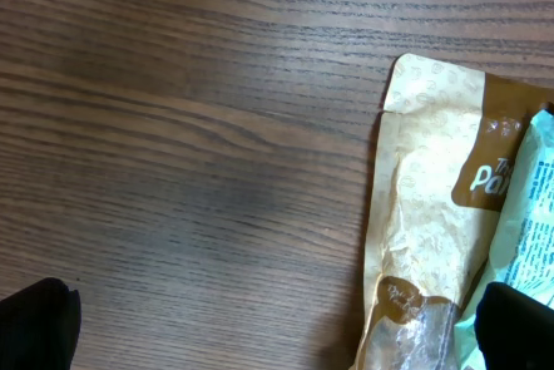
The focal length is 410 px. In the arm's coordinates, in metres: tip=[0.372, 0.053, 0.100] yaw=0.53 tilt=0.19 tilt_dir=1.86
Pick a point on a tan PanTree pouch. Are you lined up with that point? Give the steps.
Tan PanTree pouch: pixel (459, 113)
Going straight down, the gripper lands at: (254, 169)
Offset right in the picture ~ 0.095 m
Offset up in the picture ~ 0.029 m
Picture right, in the arm's axes = (cos(yaw), sin(yaw)) = (cos(0.53), sin(0.53)) = (0.863, 0.506)
Picture up, in the arm's axes = (-sin(yaw), cos(yaw)) = (-0.506, 0.863)
Move = offset right * picture right + offset up * picture up = 0.095 * (0.863, 0.506) + 0.029 * (-0.506, 0.863) = (0.067, 0.073) m
Goal = tip + move = (0.372, 0.053) + (0.067, 0.073) = (0.439, 0.126) m
Length of the move = sqrt(0.067**2 + 0.073**2) = 0.099 m
Lined up (within 0.02 m)? 0.099 >= 0.02, so no
